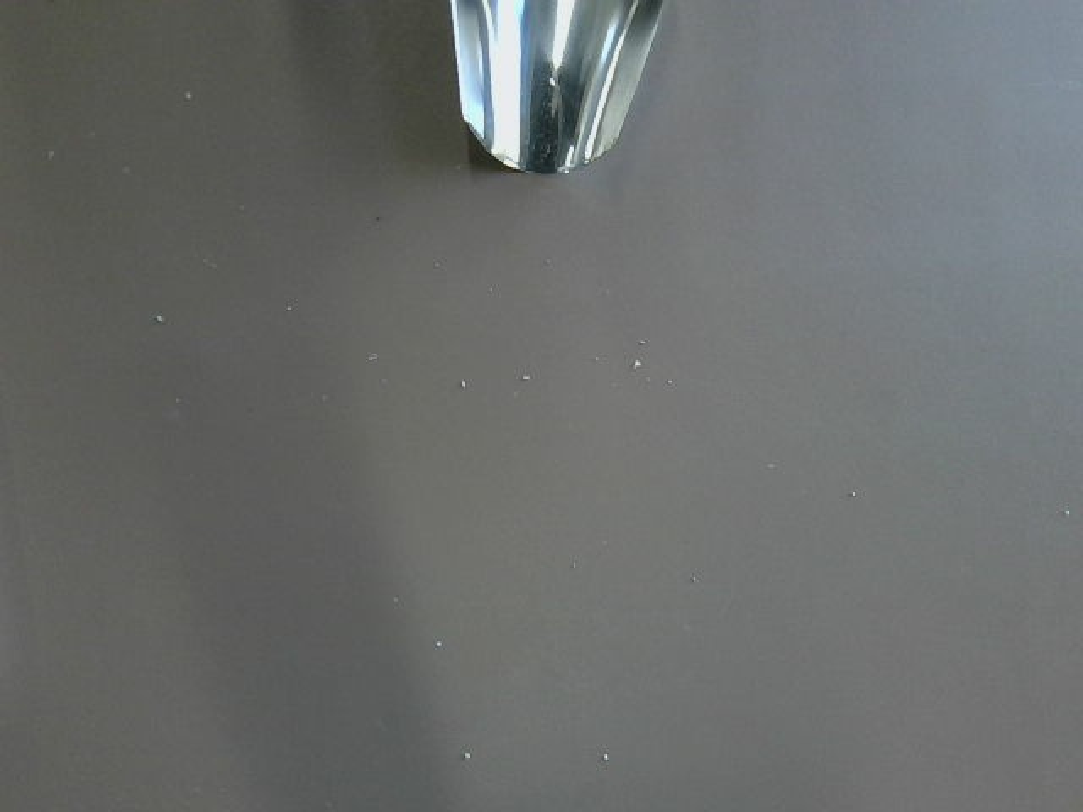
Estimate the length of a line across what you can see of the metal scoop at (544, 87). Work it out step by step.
True span ≈ 7.6 cm
Edge pixels: (459, 87), (637, 87)
Span in the image = 637 - 459 = 178 px
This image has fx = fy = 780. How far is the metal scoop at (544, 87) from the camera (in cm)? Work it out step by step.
Depth = focal length × true span / span in the image = 780 × 7.6 / 178 = 33.3 cm
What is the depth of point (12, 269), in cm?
34.3
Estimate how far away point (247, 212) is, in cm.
34.8
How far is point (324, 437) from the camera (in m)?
0.356
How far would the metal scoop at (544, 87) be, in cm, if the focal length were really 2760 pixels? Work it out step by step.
Depth = focal length × true span / span in the image = 2760 × 7.6 / 178 = 117.8 cm
